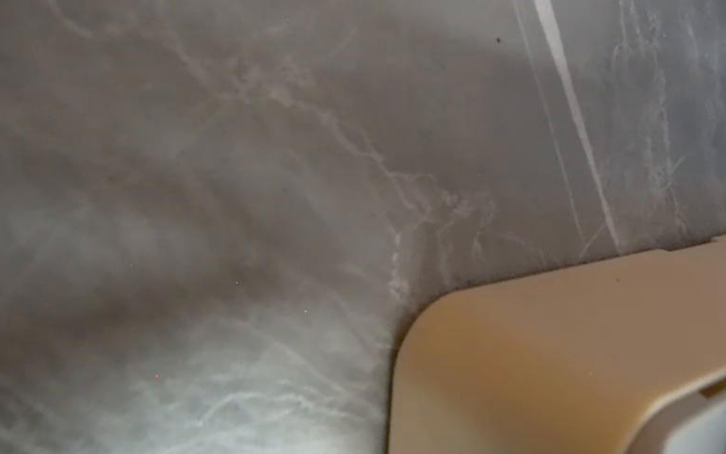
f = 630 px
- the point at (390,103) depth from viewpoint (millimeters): 124
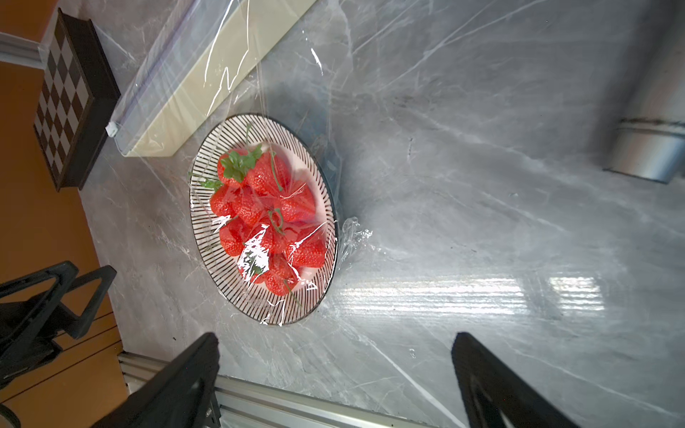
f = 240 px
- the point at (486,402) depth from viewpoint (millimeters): 78
